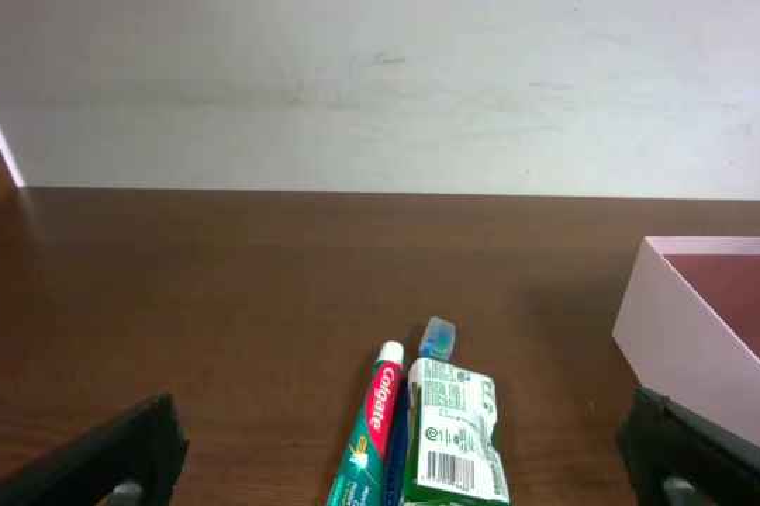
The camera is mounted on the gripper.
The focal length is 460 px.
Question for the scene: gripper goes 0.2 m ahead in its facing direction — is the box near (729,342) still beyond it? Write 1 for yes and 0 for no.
0
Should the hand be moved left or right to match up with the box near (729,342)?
Should be right.
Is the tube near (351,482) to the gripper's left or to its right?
I'm going with left.
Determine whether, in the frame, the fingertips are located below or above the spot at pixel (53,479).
In the frame, the fingertips are above the spot at pixel (53,479).
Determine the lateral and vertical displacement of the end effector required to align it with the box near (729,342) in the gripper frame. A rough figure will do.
You'd move 17 cm right and 8 cm down.
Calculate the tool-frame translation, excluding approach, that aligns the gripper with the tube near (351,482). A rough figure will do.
You'd move 3 cm left and 15 cm down.
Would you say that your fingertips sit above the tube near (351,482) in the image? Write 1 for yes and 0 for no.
1.
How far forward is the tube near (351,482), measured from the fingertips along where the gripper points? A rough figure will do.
Approximately 9 cm.
